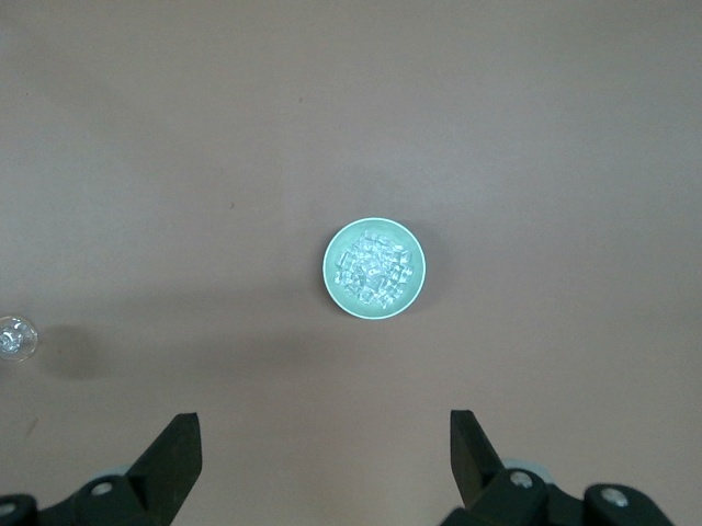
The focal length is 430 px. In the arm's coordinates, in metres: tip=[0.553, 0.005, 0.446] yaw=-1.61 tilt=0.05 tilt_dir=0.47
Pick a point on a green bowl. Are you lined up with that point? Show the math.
Green bowl: pixel (349, 235)
Going straight down, the gripper lands at: (350, 283)
Error right in the picture ≈ 0.000 m
Error up in the picture ≈ 0.068 m
Picture right, in the arm's axes = (cos(yaw), sin(yaw)) = (cos(-1.61), sin(-1.61)) = (-0.039, -0.999)
Picture up, in the arm's axes = (-sin(yaw), cos(yaw)) = (0.999, -0.039)
Move = error right * picture right + error up * picture up = 0.000 * (-0.039, -0.999) + 0.068 * (0.999, -0.039) = (0.068, -0.003) m
Target = tip + move = (0.553, 0.005) + (0.068, -0.003) = (0.621, 0.002) m
Length of the move = sqrt(0.068^2 + (-0.003)^2) = 0.068 m
Lined up (within 0.02 m)? 0.068 >= 0.02, so no
